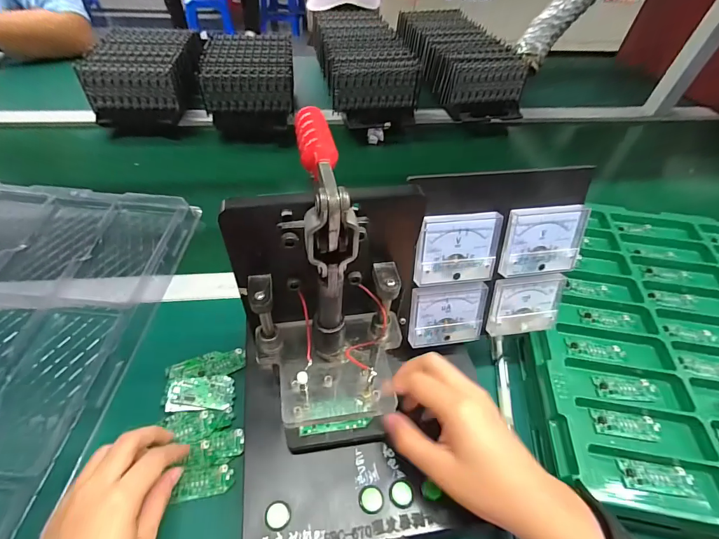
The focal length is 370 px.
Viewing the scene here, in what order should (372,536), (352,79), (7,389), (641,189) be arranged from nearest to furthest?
(372,536), (7,389), (352,79), (641,189)

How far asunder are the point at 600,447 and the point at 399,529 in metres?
0.193

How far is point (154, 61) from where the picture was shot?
655 mm

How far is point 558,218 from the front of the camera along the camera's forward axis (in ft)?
1.010

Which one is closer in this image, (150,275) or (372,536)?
(372,536)

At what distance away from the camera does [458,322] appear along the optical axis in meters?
0.335

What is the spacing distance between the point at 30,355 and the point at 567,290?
61.5 cm

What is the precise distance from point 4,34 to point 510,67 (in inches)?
43.42

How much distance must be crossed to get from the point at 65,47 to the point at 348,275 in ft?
3.632

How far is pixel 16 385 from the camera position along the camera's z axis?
13.83 inches

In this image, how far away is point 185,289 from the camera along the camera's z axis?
0.468 meters

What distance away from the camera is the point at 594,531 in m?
0.234

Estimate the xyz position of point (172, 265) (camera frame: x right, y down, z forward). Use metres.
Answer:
(-0.249, -0.005, 0.473)

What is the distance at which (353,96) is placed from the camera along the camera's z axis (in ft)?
2.344

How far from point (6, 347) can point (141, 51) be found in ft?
1.918

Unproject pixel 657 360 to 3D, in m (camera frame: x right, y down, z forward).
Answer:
(0.309, 0.095, 0.396)

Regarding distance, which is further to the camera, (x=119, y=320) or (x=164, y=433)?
(x=119, y=320)

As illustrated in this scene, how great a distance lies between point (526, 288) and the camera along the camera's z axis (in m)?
0.339

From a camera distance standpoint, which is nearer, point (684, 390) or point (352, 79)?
point (684, 390)

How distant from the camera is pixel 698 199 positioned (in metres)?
0.955

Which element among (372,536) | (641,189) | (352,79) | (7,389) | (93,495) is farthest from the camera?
(641,189)

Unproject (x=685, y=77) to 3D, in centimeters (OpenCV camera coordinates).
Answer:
(69.7, -41.2, 82.7)

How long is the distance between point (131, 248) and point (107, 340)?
5.98 inches
